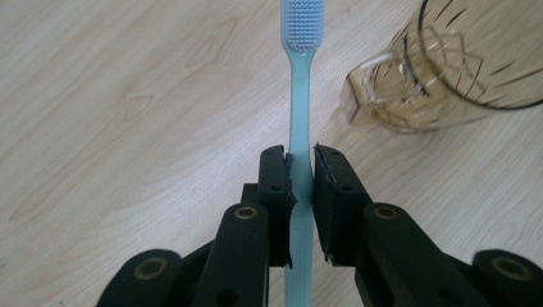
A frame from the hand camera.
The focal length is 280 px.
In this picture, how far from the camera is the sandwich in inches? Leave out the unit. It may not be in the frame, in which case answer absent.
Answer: absent
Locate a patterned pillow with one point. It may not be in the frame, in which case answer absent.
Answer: absent
Camera-to-point at column 483, row 42 range in inches? Leave out the unit.
Answer: 7.2
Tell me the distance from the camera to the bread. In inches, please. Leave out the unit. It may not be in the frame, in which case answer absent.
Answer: absent
